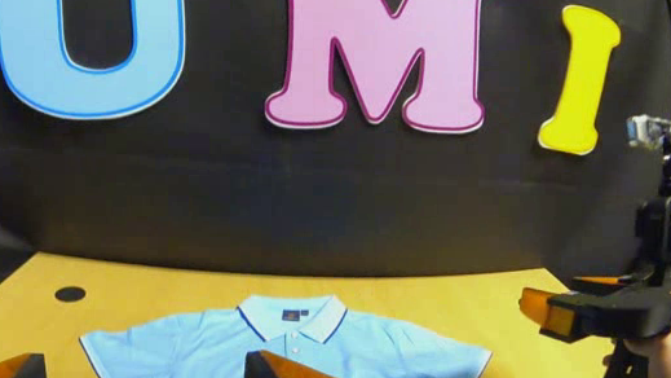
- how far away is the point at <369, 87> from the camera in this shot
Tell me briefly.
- 58.4 cm, roughly.
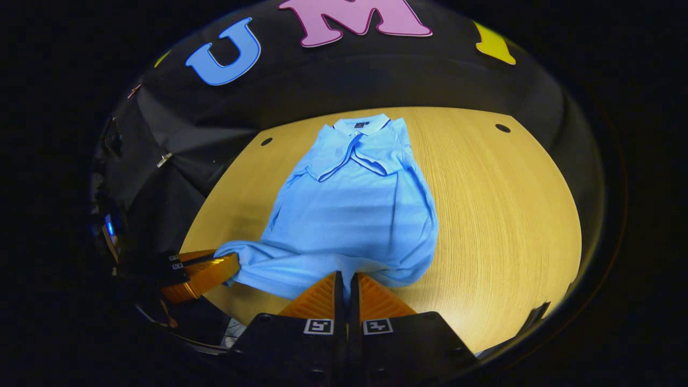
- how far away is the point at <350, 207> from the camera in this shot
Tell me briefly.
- 30.4 cm, roughly.
